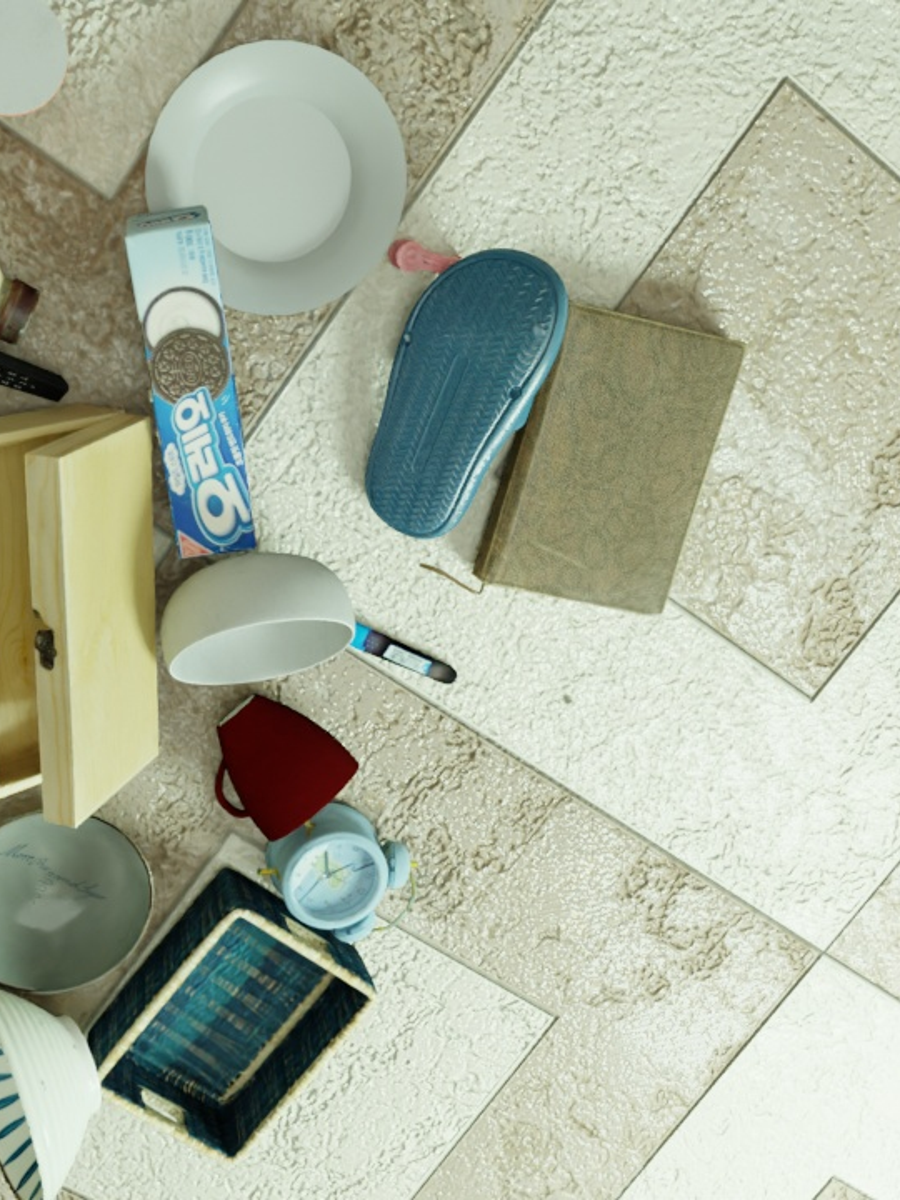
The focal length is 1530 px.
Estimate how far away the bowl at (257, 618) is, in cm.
105.3
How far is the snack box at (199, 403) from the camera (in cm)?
101.0
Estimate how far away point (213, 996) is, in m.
1.137
